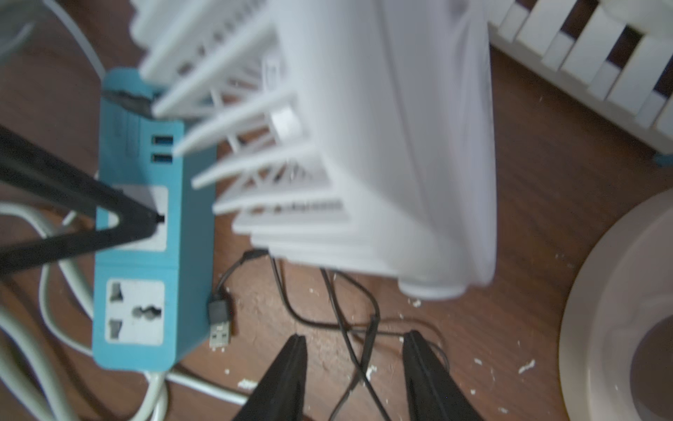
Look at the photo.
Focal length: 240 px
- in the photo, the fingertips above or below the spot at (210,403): above
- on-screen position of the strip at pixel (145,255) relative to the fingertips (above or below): above
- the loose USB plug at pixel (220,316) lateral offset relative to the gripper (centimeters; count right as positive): -8.7
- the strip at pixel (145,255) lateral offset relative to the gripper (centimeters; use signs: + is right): -11.5
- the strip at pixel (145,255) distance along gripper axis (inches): 1.8
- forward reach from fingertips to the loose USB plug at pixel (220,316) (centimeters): 5.0
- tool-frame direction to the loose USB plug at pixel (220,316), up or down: down
